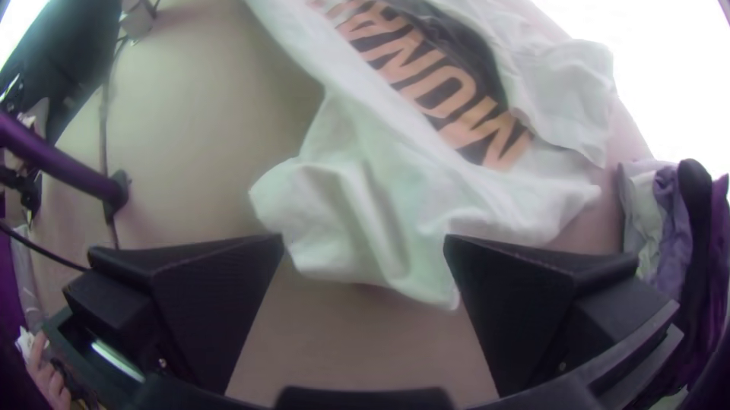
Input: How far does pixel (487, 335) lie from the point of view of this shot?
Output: 69 millimetres
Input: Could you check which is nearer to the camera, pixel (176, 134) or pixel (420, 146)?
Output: Pixel (420, 146)
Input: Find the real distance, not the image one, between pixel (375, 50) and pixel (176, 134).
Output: 240 millimetres
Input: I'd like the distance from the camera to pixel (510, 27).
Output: 278 millimetres
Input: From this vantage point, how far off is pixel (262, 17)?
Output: 273 millimetres
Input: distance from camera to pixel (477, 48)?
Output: 266 millimetres
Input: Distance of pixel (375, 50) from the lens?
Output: 268 millimetres
